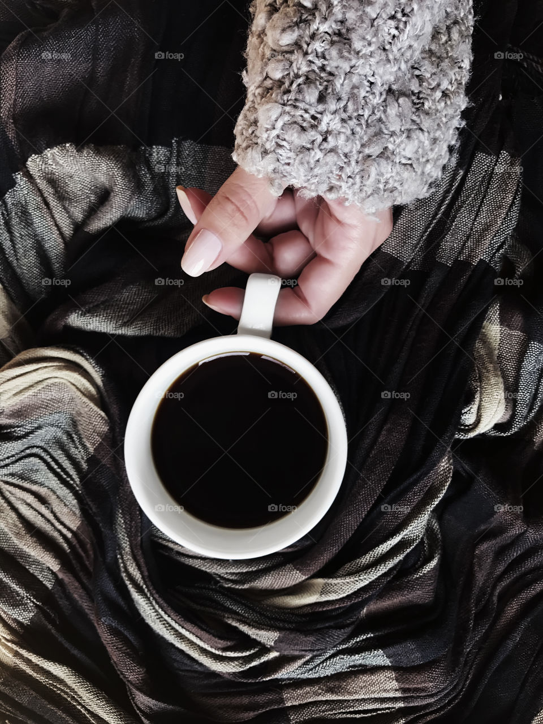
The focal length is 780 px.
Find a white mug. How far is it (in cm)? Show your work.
Position in the image: (144, 423)
Opposite edges: (211, 556), (263, 274)
Size in pixels = sqrt((263 - 211)**2 + (556 - 274)**2) = 287 px
Physical size ~ 11.3 cm
Depth = focal length * physical size / size in pixels = 780 * 11.3 / 287 = 30.7 cm
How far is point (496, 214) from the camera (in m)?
0.35
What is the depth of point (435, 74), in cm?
27.6
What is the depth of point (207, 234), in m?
0.29
